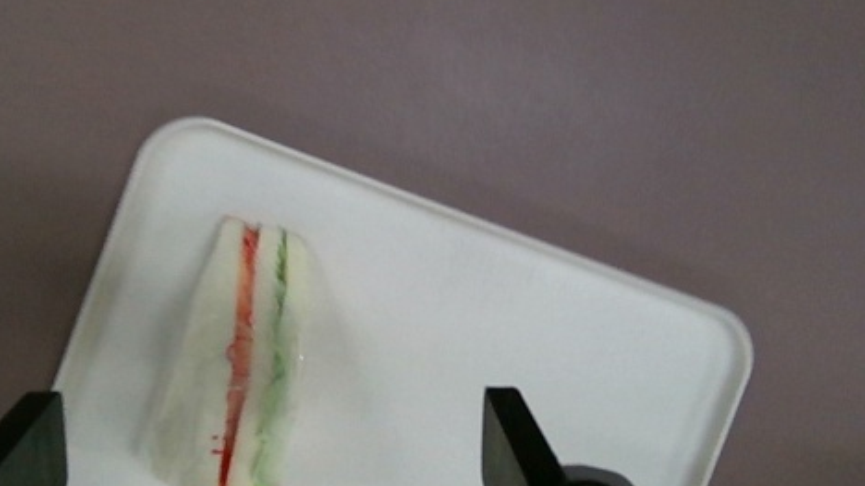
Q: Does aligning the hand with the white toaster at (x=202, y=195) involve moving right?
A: not in view
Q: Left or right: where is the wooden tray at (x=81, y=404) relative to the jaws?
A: not found
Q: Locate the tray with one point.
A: (x=514, y=335)
